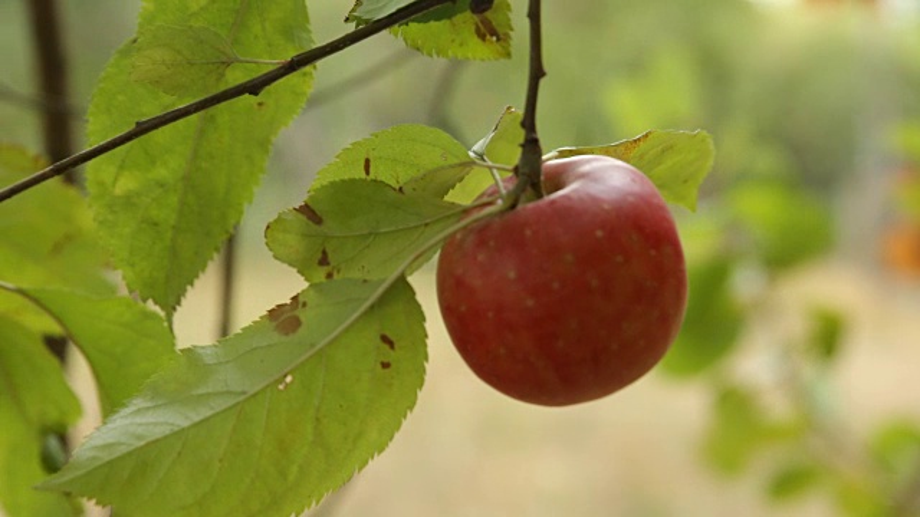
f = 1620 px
1. What width must the gripper clear to close on the red apple? (in cm) No need to be exact.
7 cm
2. What width must the gripper clear to close on the green leaf @ (358, 230)? (in cm) No need to be exact.
3 cm
3. Length of the green leaf @ (358, 230) (longest side)? (in cm) No need to be exact.
5 cm
